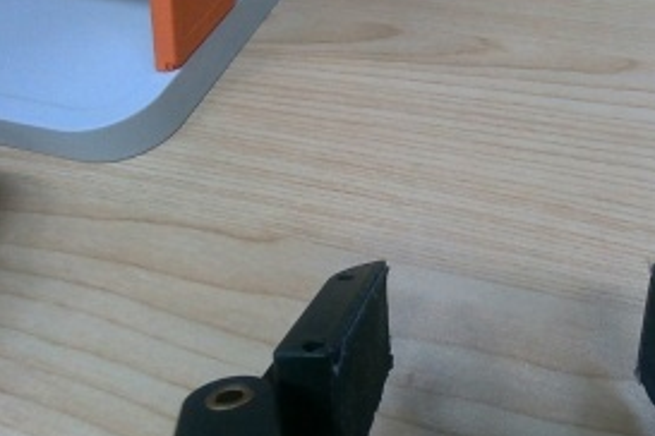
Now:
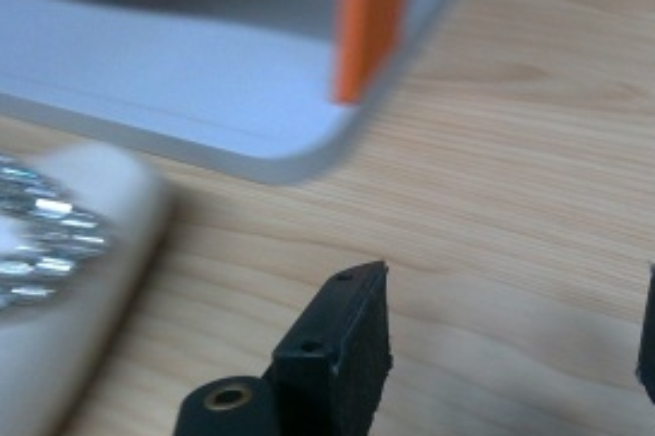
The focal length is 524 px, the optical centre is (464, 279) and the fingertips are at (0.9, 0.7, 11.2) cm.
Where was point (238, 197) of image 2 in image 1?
[48, 176]
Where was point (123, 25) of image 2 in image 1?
out of view
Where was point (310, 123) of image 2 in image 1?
[130, 92]
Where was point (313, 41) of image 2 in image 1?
[129, 6]
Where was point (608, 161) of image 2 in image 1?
[457, 116]
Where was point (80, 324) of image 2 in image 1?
out of view
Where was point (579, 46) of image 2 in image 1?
[435, 2]
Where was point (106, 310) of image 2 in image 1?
out of view
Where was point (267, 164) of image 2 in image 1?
[78, 138]
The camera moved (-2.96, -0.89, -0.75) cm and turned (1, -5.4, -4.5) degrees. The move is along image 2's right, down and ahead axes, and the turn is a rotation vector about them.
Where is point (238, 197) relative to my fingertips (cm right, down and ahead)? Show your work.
Same point in image 1: (48, 176)
Lens distortion: small
Corrected for the turn = (48, 176) rotated by (-1, 5.4, 4.5) degrees = (132, 164)
Disparity in x = 132 - 238 = -106 px
Pixels from centre = 132 - 464 = -332 px
Depth = (focal length × move right - pixels from centre × move ahead) / disparity = (524 × (-2.96) - (-332) × (-0.75)) / (-106) = (-1551.04 - 249) / (-106) = -1800.04 / (-106) = 17.0 cm
Right of the camera = (x - centre x) × depth / focal length = (238 - 464) × 17.0 / 524 = -7.3 cm
Down from the camera = (y - centre y) × depth / focal length = (197 - 279) × 17.0 / 524 = -2.7 cm
From the fingertips = (right, down, depth) - fingertips = (-7.3, -2.7, 17.0) - (0.9, 0.7, 11.2) = (-8.2, -3.4, 5.8) cm
Would closing now pinch that exact spot? no
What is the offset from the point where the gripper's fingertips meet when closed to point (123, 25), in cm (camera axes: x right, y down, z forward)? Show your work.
Same point in image 1: out of view, so can't triangulate
Depth ≈ 21.2 cm
Right of the camera ≈ -14.0 cm
Down from the camera ≈ -10.5 cm
From the fingertips = (right, down, depth) - fingertips = (-14.0, -10.5, 21.2) - (0.9, 0.7, 11.2) = (-14.9, -11.2, 10.0) cm
Would closing now pinch that exact spot? no
